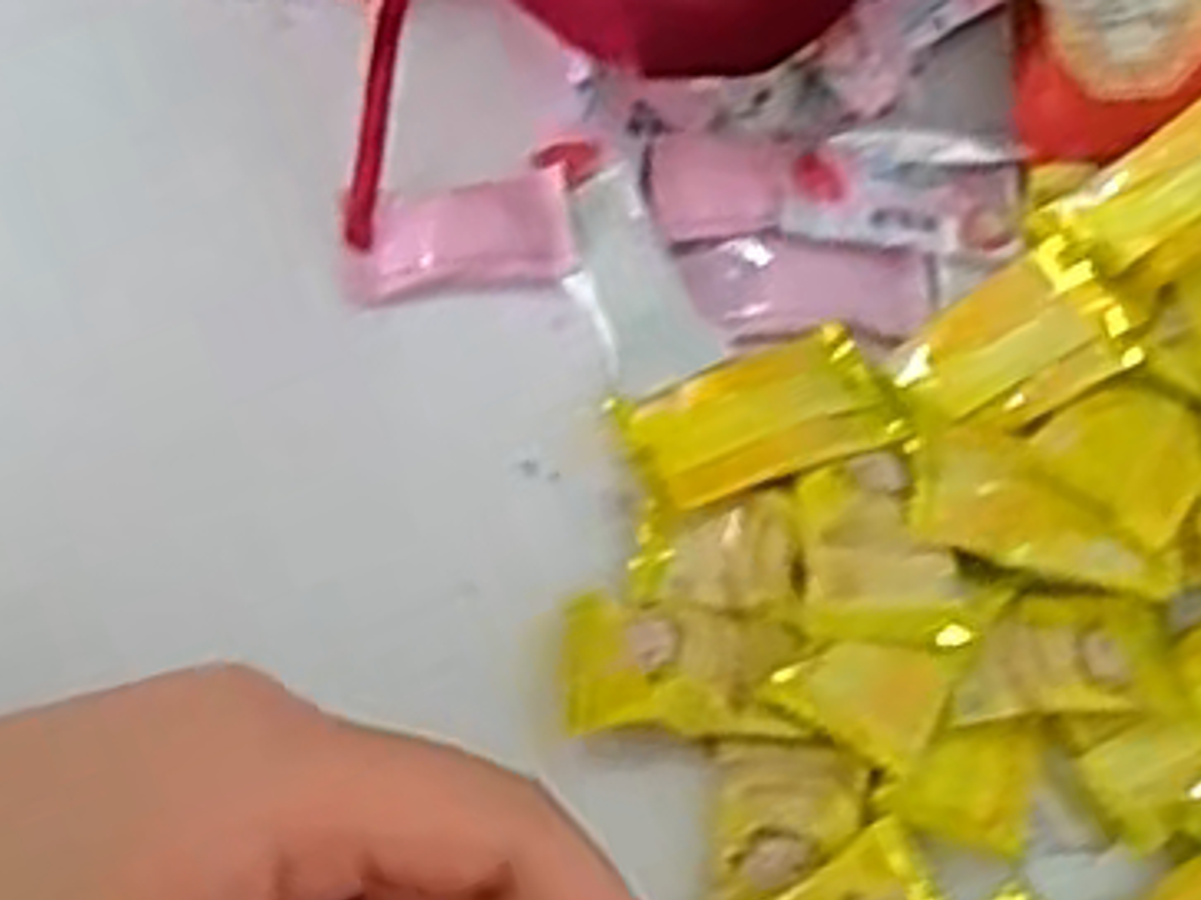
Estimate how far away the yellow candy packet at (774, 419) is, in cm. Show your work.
Endpoints: (629, 463), (884, 379)
True size ≈ 5.8 cm
Size in the image = sqrt((884 - 629)^2 + (463 - 379)^2) = 268 px
Focal length ≈ 1840 px
Depth = focal length * true size / size in the image = 1840 * 5.8 / 268 = 39.8 cm
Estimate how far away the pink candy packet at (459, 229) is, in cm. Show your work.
Endpoints: (346, 255), (570, 222)
True size ≈ 5.1 cm
Size in the image = sqrt((570 - 346)^2 + (255 - 222)^2) = 226 px
Depth = focal length * true size / size in the image = 1840 * 5.1 / 226 = 41.5 cm
